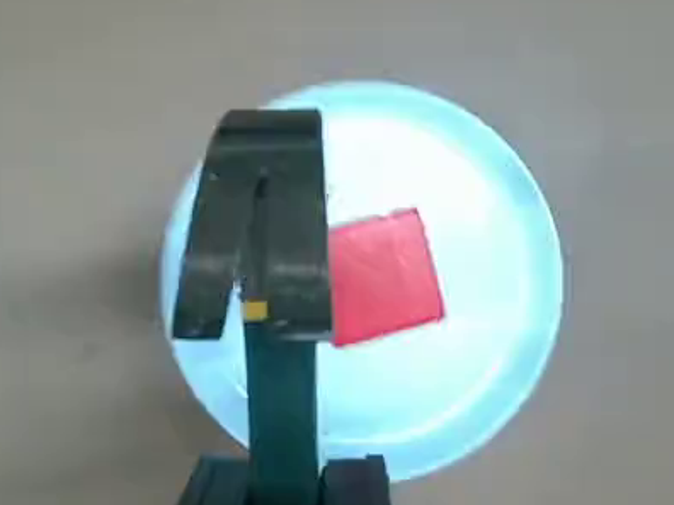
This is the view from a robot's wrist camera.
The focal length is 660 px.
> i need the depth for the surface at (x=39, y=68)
roughly 30.6 cm
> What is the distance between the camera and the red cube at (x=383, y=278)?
roughly 26.9 cm
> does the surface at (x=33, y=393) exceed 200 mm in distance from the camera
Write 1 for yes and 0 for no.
1
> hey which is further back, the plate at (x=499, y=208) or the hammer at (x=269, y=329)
the plate
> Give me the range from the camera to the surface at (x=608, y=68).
roughly 33.0 cm
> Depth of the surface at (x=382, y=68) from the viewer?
roughly 32.0 cm
